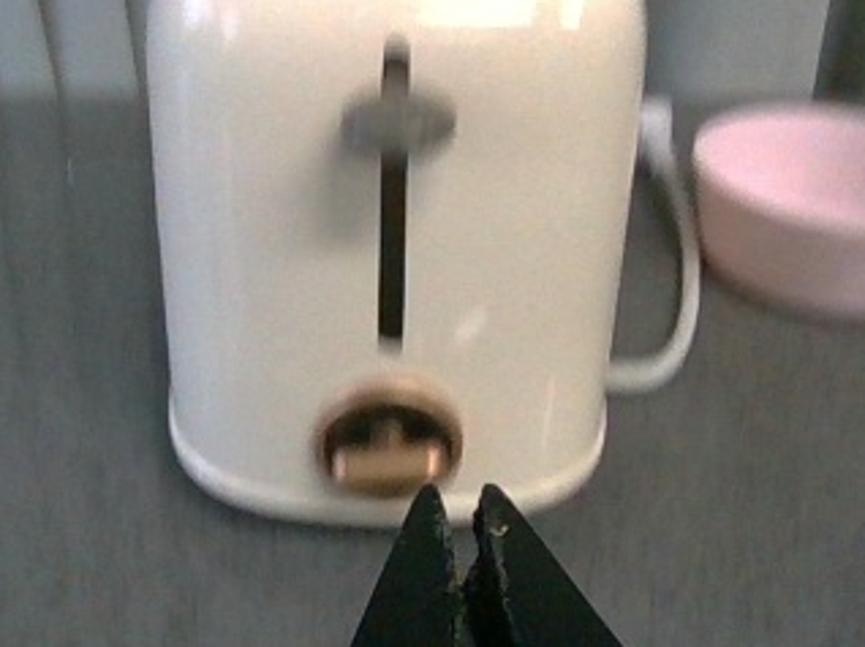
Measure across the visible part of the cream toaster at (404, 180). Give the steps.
True span ≈ 12.0 cm
Edge pixels: (156, 180), (629, 180)
Span in pixels = 629 − 156 = 473 px
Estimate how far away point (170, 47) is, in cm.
25.9
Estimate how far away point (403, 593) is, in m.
0.081
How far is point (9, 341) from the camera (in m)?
0.415
